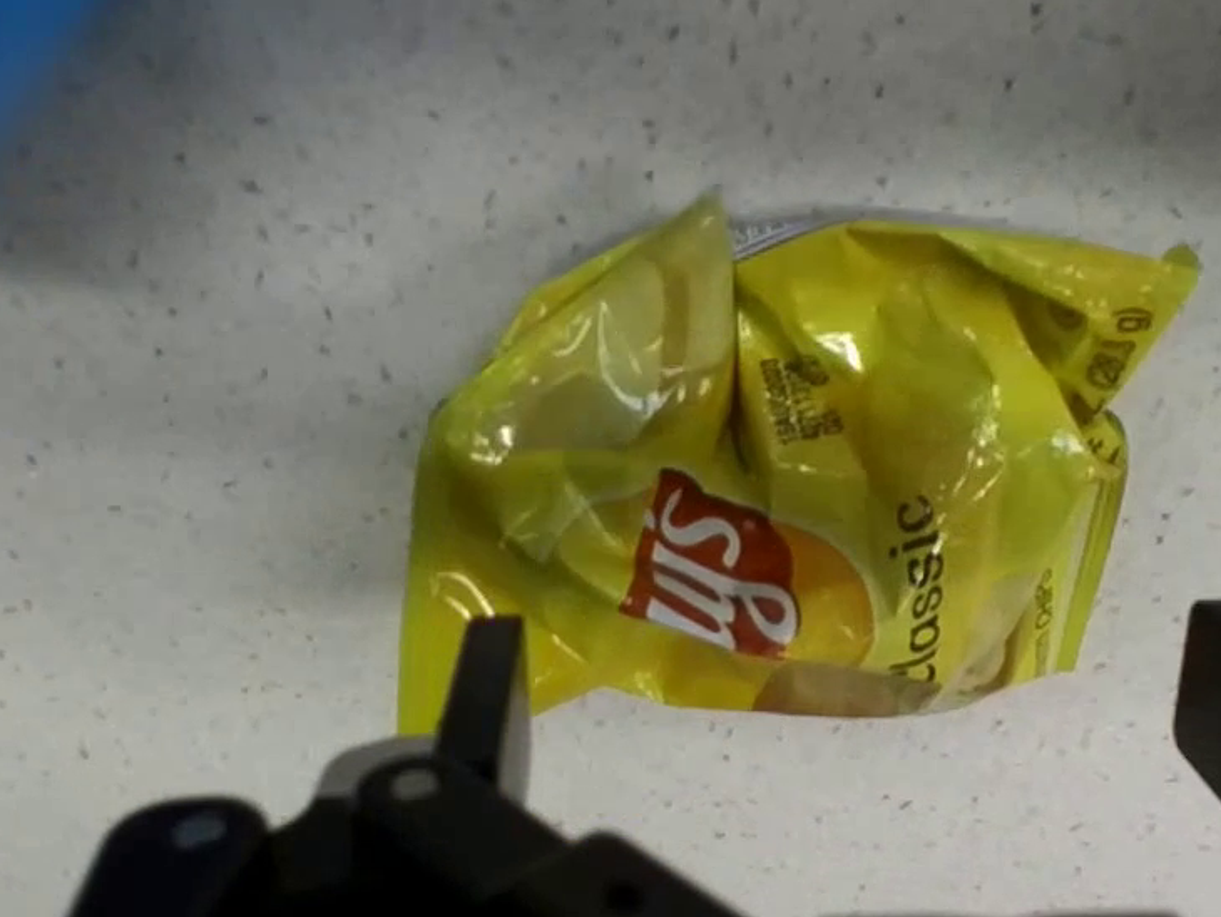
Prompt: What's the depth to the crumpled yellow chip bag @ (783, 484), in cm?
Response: 23.0 cm

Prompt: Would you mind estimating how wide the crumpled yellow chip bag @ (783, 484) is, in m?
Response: 0.095 m

